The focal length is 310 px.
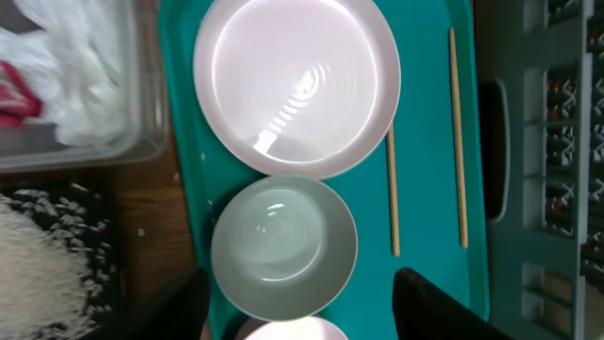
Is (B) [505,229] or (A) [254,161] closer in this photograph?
(A) [254,161]

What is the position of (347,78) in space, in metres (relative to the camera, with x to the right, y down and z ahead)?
(0.044, -0.089, 0.296)

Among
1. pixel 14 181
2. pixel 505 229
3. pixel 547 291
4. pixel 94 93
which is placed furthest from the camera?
pixel 505 229

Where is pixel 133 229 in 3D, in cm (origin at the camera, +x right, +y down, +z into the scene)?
(-14.7, 5.1, 26.6)

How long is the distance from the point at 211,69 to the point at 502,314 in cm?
39.7

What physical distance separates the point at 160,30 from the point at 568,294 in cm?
42.1

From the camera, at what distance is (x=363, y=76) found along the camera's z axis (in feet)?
0.981

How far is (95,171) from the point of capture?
0.836 ft

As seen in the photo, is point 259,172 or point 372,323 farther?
point 372,323

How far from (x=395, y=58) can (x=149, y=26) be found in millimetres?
215

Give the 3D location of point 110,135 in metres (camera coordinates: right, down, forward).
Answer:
(-0.120, -0.022, 0.191)

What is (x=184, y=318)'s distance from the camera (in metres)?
0.076

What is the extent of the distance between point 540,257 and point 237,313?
0.978 feet

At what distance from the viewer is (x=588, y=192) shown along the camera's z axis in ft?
0.853

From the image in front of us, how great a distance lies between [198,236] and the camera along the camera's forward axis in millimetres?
266

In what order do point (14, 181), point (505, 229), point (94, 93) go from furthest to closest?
point (505, 229), point (14, 181), point (94, 93)

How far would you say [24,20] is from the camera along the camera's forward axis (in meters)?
0.228

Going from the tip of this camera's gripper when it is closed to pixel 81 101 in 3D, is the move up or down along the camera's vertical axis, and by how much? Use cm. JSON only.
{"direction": "up", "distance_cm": 7.7}

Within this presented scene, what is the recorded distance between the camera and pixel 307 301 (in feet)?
0.869

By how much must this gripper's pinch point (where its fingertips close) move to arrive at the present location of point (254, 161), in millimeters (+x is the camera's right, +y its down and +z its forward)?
(-42, -42, 177)

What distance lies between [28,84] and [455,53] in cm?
37.8

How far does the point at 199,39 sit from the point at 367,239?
0.243m

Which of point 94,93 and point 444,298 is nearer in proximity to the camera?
point 444,298

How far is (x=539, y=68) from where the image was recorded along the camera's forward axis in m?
0.280

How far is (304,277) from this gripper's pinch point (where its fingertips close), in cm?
20.5

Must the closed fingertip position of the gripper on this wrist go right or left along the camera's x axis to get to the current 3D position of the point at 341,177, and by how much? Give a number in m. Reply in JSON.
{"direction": "right", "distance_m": 0.039}

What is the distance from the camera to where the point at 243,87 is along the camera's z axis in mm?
273
